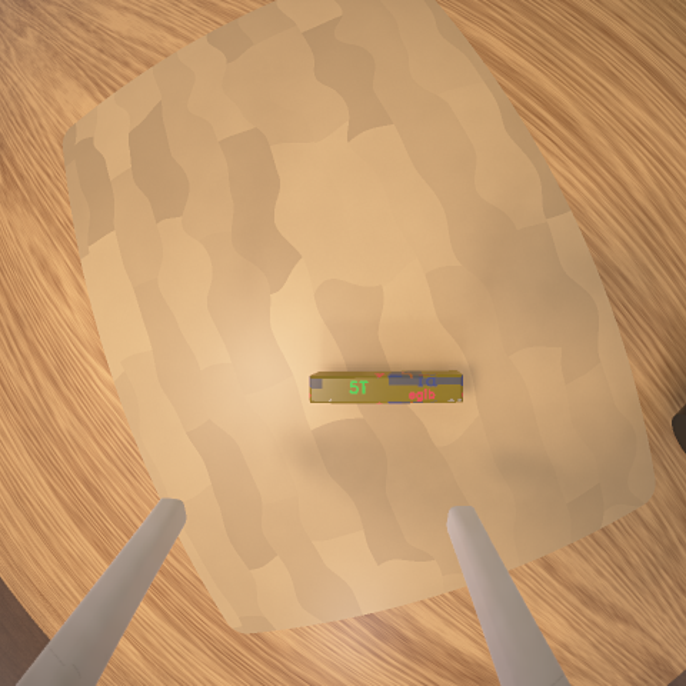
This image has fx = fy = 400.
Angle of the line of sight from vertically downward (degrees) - 9°
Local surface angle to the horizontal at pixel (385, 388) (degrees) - 0°
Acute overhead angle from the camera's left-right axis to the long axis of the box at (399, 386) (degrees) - 1°
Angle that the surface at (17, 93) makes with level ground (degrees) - 0°
